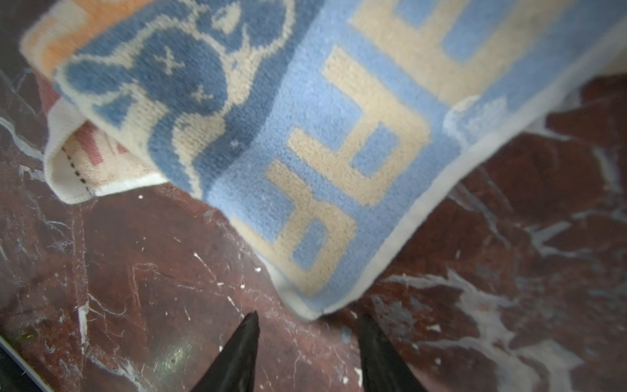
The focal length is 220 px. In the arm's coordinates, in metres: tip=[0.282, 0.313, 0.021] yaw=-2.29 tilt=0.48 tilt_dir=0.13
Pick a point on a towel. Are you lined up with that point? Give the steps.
Towel: at (316, 113)
Where the gripper would land: (306, 316)
Error right in the image ≈ 0.006 m
Error up in the image ≈ 0.080 m
Image right, in the arm's axes = (cos(yaw), sin(yaw)) = (cos(-2.29), sin(-2.29)) = (-0.659, -0.752)
Image up, in the arm's axes = (-sin(yaw), cos(yaw)) = (0.752, -0.659)
Move = error right × image right + error up × image up = 0.006 × (-0.659, -0.752) + 0.080 × (0.752, -0.659) = (0.056, -0.057) m
New position = tip + move = (0.282, 0.313) + (0.056, -0.057) = (0.338, 0.256) m
Length of the move = √(0.056² + (-0.057)²) = 0.080 m
Lined up (within 0.02 m)? 0.080 ≥ 0.02, so no
